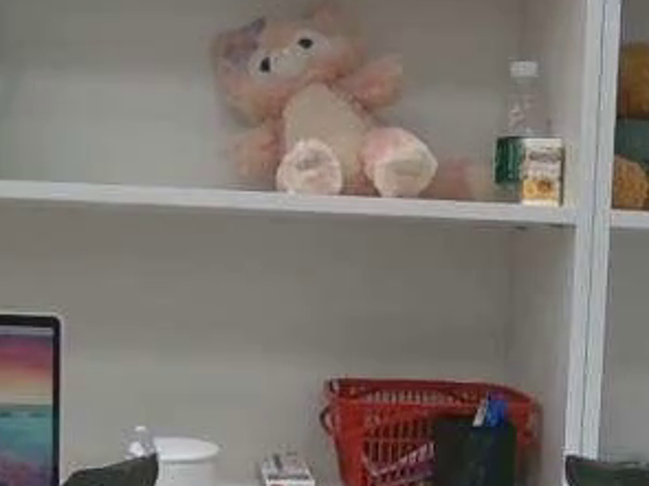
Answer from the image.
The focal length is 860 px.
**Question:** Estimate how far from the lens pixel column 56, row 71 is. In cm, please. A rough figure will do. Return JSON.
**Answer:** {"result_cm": 113}

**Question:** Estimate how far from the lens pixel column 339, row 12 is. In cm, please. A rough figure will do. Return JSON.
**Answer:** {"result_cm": 112}

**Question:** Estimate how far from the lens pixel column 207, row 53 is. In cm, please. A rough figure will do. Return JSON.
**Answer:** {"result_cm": 115}

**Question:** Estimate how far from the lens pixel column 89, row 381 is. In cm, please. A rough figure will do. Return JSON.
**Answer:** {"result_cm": 113}

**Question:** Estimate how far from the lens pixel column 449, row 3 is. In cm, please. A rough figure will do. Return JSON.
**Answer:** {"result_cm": 117}

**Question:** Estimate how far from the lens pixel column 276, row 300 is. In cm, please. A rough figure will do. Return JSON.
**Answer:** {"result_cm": 115}

